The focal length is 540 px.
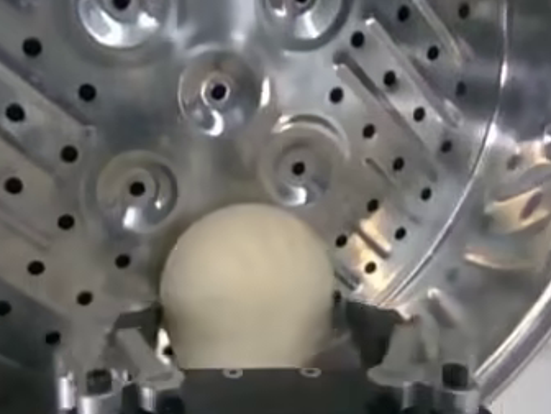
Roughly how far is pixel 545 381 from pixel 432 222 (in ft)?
1.17

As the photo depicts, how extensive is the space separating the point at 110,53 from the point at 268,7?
65 millimetres

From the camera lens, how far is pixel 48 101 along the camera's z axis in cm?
19.4

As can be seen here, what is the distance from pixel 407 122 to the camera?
0.841 feet

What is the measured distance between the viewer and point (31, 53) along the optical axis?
187mm

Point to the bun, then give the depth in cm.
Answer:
(250,285), 22.4 cm

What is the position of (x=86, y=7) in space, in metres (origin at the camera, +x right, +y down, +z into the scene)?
(-0.068, -0.072, 0.187)

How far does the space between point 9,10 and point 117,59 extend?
0.04 m

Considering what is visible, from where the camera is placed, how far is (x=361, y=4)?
22.8 centimetres

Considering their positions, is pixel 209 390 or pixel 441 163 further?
pixel 441 163

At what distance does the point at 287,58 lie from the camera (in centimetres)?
22.3

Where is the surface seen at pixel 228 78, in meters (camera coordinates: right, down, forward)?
(-0.019, -0.052, 0.217)

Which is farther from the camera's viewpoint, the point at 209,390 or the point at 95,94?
the point at 95,94

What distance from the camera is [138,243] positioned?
226 mm

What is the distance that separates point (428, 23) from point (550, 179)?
3.36 inches

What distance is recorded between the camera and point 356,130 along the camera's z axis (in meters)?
0.25

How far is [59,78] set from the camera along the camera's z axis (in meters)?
0.19

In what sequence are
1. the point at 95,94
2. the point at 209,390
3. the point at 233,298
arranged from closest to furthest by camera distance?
the point at 209,390
the point at 95,94
the point at 233,298
